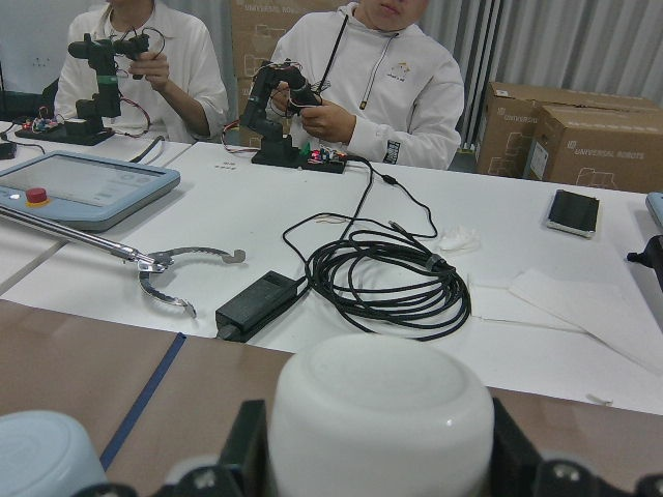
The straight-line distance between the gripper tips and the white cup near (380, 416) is 0.06 metres.
